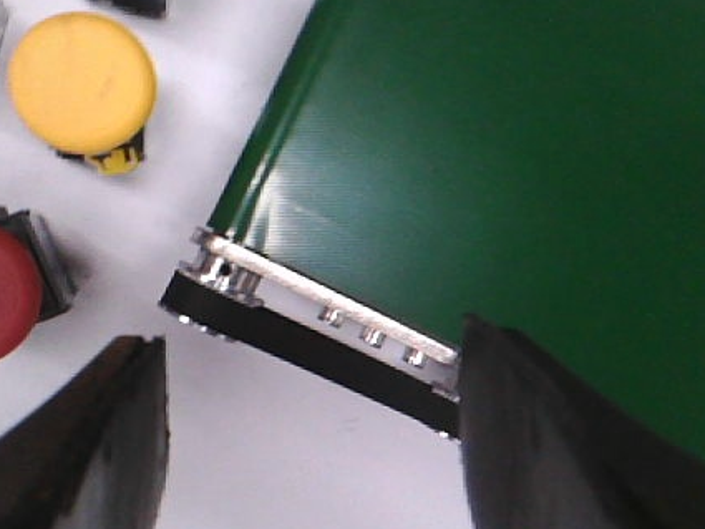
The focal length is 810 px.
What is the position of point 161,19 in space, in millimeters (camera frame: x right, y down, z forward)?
(-68, -87, 282)

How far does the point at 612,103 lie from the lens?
0.244m

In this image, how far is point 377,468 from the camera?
311mm

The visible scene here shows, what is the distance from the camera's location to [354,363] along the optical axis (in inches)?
9.61

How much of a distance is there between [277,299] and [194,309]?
0.99 inches

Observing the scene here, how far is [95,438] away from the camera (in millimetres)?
89

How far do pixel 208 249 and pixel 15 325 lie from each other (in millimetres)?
53

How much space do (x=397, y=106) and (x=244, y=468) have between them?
0.483 ft

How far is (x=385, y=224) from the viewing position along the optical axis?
0.761 ft

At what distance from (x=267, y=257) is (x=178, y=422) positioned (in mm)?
99

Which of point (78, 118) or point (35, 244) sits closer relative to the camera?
point (78, 118)

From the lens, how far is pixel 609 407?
0.322 ft

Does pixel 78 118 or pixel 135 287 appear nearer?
pixel 78 118

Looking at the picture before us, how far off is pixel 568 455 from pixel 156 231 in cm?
21.9

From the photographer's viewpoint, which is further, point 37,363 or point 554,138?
point 37,363

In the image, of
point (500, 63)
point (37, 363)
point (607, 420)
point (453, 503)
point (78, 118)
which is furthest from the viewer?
point (453, 503)

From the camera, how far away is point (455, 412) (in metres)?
0.263

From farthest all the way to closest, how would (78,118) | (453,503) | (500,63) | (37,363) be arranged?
(453,503) → (37,363) → (500,63) → (78,118)

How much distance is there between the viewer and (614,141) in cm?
24.5

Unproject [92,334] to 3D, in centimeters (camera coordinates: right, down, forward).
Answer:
(-9.1, 2.4, 28.5)

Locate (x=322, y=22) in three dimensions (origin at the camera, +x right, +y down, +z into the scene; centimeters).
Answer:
(-0.8, -6.9, 22.8)

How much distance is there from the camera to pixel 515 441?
0.347 feet

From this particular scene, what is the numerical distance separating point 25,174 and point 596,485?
0.243 metres
